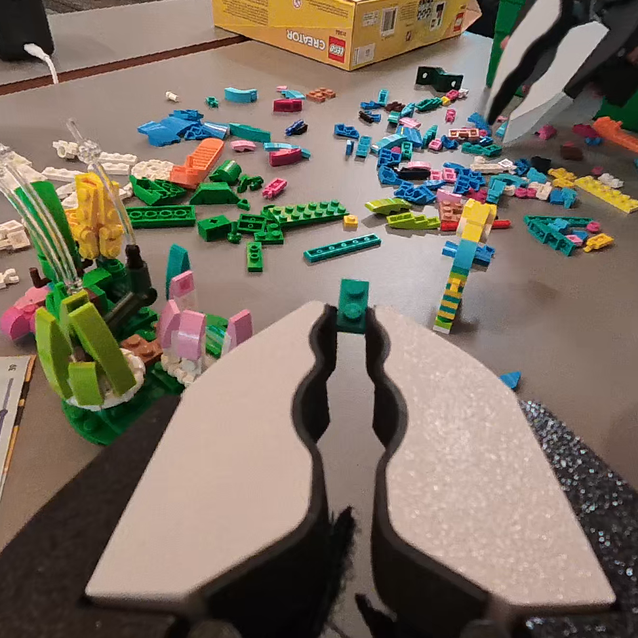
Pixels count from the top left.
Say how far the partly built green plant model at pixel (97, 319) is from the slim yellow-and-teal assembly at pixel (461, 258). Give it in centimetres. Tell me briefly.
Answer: The distance is about 14.9 cm.
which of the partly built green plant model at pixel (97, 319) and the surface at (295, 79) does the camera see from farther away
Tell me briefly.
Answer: The surface at (295, 79) is deeper.
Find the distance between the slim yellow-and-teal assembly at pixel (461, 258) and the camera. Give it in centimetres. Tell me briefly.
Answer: 23.2 cm.
